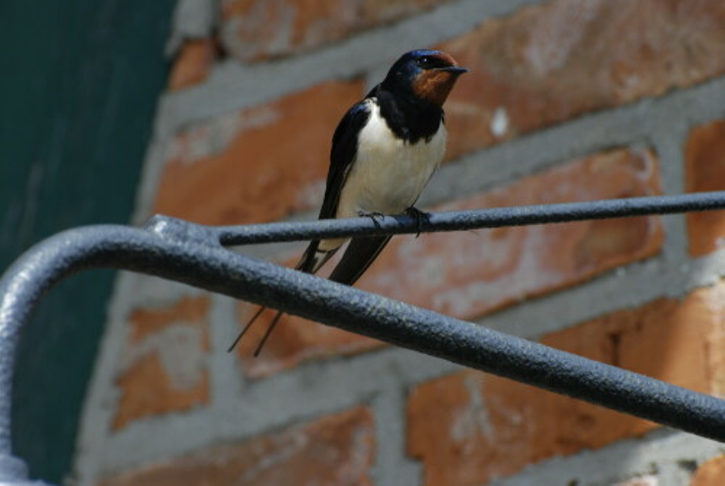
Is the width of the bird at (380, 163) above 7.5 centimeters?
No.
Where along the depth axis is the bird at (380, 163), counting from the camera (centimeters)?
Around 116.5 centimeters.
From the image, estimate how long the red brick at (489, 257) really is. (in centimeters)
Around 19.7 centimeters.
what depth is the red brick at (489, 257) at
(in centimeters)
Around 107.5 centimeters.
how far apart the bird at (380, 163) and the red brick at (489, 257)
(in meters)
Around 0.112 meters.
